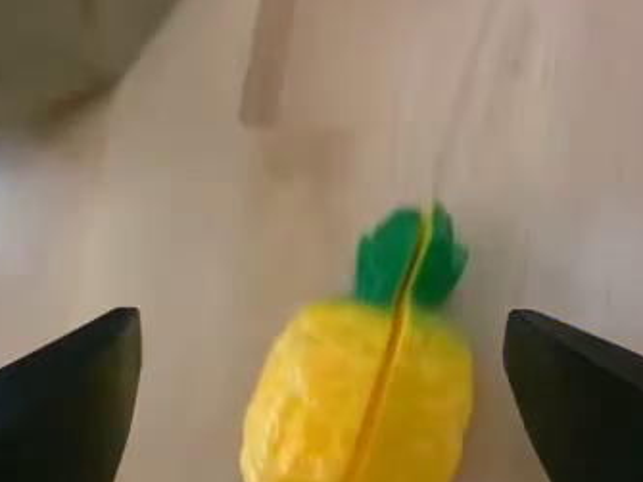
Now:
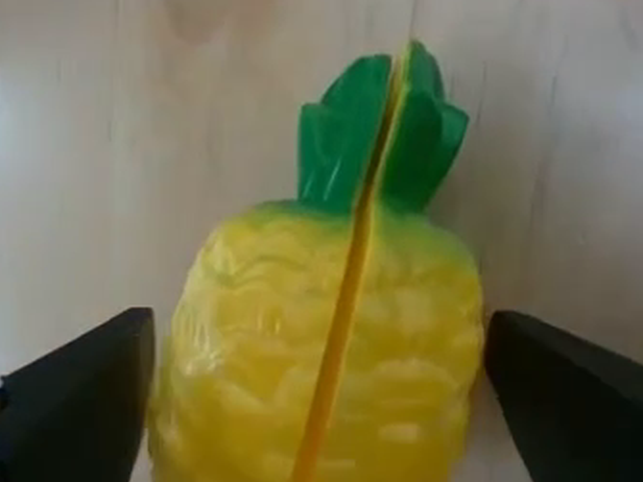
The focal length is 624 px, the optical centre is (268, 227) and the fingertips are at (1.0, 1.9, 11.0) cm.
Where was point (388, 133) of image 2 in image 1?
[419, 256]
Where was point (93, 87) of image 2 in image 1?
[203, 213]
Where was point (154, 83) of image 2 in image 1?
[251, 212]
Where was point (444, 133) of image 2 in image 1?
[454, 259]
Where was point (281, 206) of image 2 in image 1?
[348, 299]
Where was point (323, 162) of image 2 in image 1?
[373, 272]
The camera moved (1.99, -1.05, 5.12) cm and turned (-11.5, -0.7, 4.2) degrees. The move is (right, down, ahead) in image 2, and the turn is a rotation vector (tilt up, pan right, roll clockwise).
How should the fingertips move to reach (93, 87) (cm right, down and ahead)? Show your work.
In image 1: (203, 213)
Lens distortion: small
With the camera's turn undone = (203, 213) rotated by (11.5, 0.7, -4.2) degrees = (204, 90)
Parallax in x = 204 - 93 = 111 px
Pixels from centre = 204 - 268 = -64 px
Depth = (focal length * move right - pixels from centre * move ahead) / parallax = (624 * 1.99 - (-64) * 5.12) / 111 = (1241.76 - (-327.68)) / 111 = 1569.44 / 111 = 14.1 cm
Right of the camera = (x - centre x) * depth / focal length = (93 - 268) * 14.1 / 624 = -4.0 cm
Down from the camera = (y - centre y) * depth / focal length = (87 - 227) * 14.1 / 624 = -3.2 cm
Offset = (right, down, depth) - fingertips = (-4.0, -3.2, 14.1) - (1.0, 1.9, 11.0) = (-5.0, -5.1, 3.1) cm
Between the fingers? no
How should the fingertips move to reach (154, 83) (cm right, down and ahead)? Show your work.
In image 1: (251, 212)
Lens distortion: small
With the camera's turn undone = (251, 212) rotated by (11.5, 0.7, -4.2) degrees = (253, 86)
Parallax in x = 253 - 154 = 99 px
Pixels from centre = 253 - 268 = -15 px
Depth = (focal length * move right - pixels from centre * move ahead) / parallax = (624 * 1.99 - (-15) * 5.12) / 99 = (1241.76 - (-76.8)) / 99 = 1318.56 / 99 = 13.3 cm
Right of the camera = (x - centre x) * depth / focal length = (154 - 268) * 13.3 / 624 = -2.4 cm
Down from the camera = (y - centre y) * depth / focal length = (83 - 227) * 13.3 / 624 = -3.1 cm
Offset = (right, down, depth) - fingertips = (-2.4, -3.1, 13.3) - (1.0, 1.9, 11.0) = (-3.4, -5.0, 2.3) cm
Between the fingers? no
